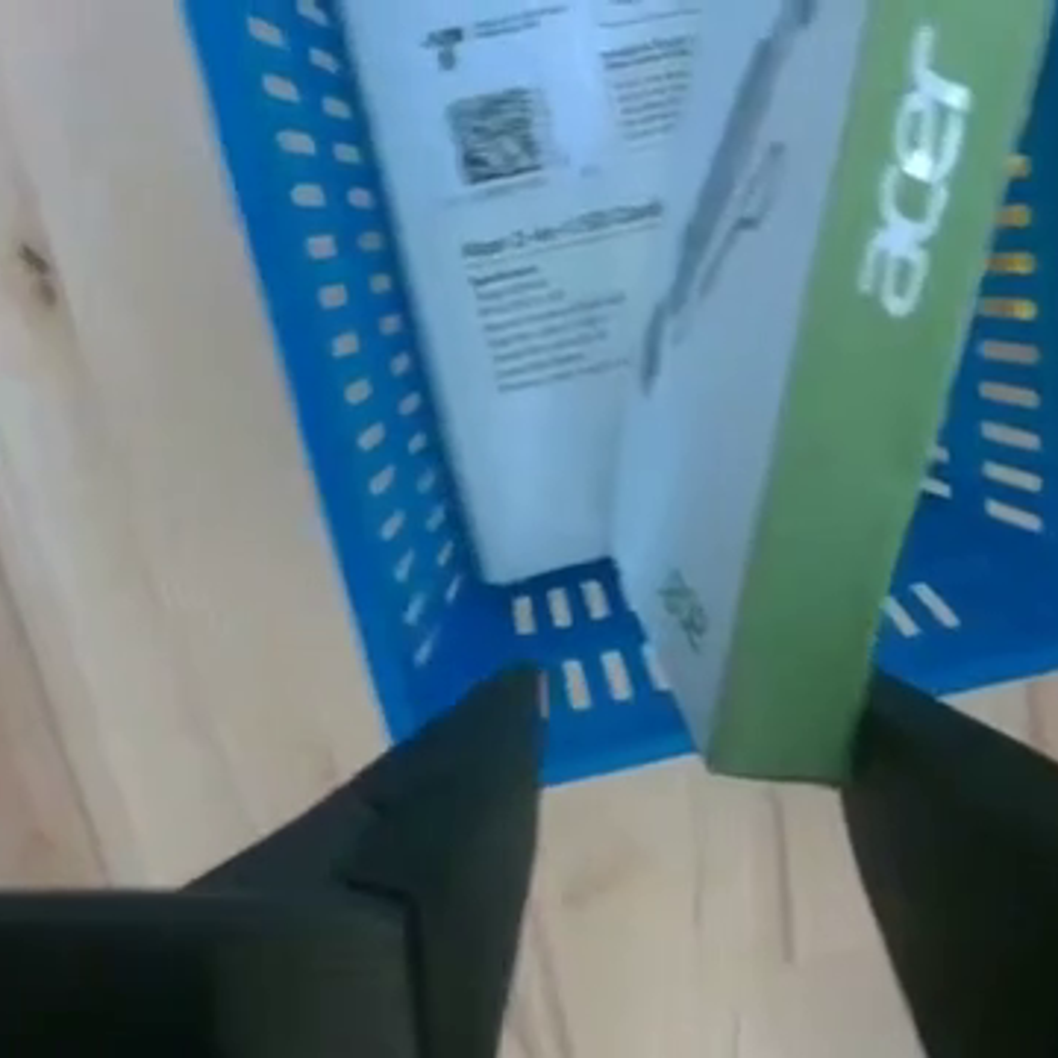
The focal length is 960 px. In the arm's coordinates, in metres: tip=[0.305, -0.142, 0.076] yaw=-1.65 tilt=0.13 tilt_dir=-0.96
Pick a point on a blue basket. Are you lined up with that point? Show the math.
Blue basket: at (997, 606)
Going straight down, the gripper lands at: (690, 697)
Offset right in the image ≈ 0.059 m
Offset up in the image ≈ -0.005 m (measured in the arm's xy plane; from this camera angle, the point appears above the landing spot)
Image right, in the arm's axes = (cos(yaw), sin(yaw)) = (cos(-1.65), sin(-1.65)) = (-0.079, -0.997)
Image up, in the arm's axes = (-sin(yaw), cos(yaw)) = (0.997, -0.079)
Move = offset right * image right + offset up * image up = 0.059 * (-0.079, -0.997) + (-0.005) * (0.997, -0.079) = (-0.010, -0.058) m
Target = tip + move = (0.305, -0.142) + (-0.010, -0.058) = (0.295, -0.200) m
Distance to move = sqrt((-0.010)^2 + (-0.058)^2) = 0.059 m
Lined up (within 0.02 m)? 0.059 >= 0.02, so no
